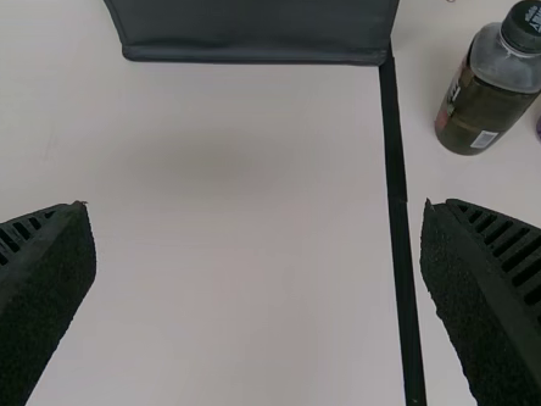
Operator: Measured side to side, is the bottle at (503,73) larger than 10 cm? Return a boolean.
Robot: False
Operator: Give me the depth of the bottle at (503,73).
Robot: About 38.2 cm
